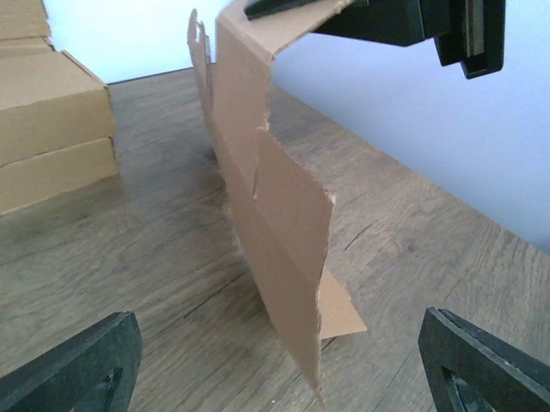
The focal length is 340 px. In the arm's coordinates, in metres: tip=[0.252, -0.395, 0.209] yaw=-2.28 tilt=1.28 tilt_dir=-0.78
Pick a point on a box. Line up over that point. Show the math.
Box: at (54, 103)
Going straight down, the gripper lands: below the picture
Offset right in the picture ~ -0.192 m
Offset up in the picture ~ 0.247 m
Picture right, in the arm's axes = (cos(yaw), sin(yaw)) = (cos(-2.28), sin(-2.28)) = (-0.651, -0.759)
Picture up, in the arm's axes = (-sin(yaw), cos(yaw)) = (0.759, -0.651)
Move = offset right * picture right + offset up * picture up = -0.192 * (-0.651, -0.759) + 0.247 * (0.759, -0.651) = (0.312, -0.015) m
Target = tip + move = (0.252, -0.395) + (0.312, -0.015) = (0.564, -0.410) m
Length of the move = sqrt(0.312**2 + (-0.015)**2) = 0.312 m
Lined up to begin with (within 0.02 m)? 0.312 >= 0.02, so no
